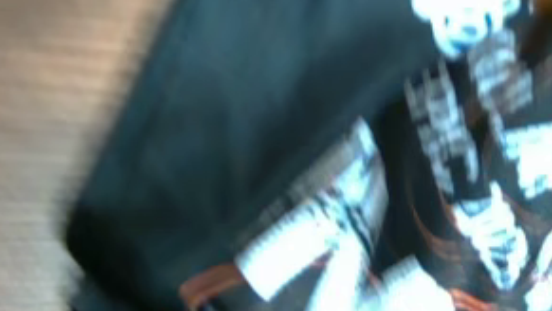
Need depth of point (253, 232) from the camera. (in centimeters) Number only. 17.2
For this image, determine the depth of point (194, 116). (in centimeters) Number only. 16.4
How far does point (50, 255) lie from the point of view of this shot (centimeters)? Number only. 18.0
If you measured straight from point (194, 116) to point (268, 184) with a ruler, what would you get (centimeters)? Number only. 2.7
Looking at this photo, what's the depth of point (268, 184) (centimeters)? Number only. 17.1
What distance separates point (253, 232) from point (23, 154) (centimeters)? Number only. 6.1
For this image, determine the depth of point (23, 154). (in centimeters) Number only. 16.6
